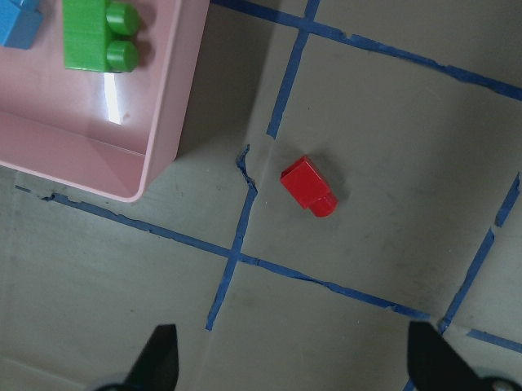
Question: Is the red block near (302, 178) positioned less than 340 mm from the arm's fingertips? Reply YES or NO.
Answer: YES

